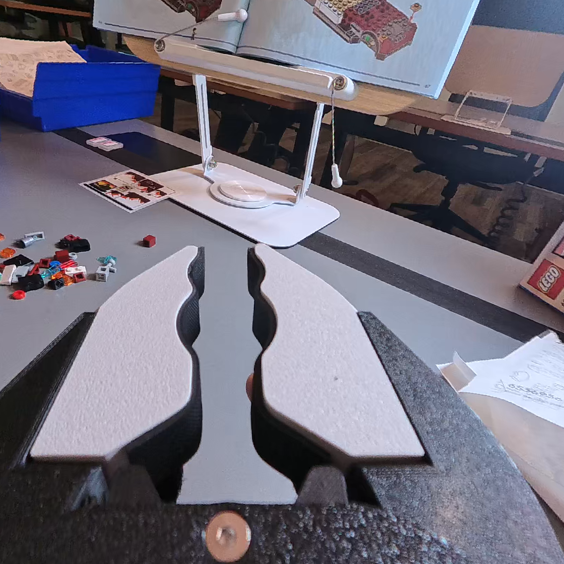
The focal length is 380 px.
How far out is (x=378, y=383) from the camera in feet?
0.26

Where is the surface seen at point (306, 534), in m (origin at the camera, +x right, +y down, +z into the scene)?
(0.003, 0.033, 0.051)

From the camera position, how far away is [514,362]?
284 mm

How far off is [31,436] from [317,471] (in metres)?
0.05

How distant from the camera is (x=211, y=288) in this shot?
0.32m

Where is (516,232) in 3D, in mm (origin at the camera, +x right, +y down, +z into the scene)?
(1571, -348, 2841)

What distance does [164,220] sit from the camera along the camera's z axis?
0.40 metres

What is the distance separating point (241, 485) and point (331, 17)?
36.4 cm

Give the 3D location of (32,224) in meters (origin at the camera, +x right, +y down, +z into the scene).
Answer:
(-0.244, -0.056, 0.331)

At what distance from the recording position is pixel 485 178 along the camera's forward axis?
5.690 ft

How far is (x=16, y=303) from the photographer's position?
0.24 meters

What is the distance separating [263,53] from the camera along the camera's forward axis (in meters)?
0.34

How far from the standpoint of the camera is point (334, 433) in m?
0.07

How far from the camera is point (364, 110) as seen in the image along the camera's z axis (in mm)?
357
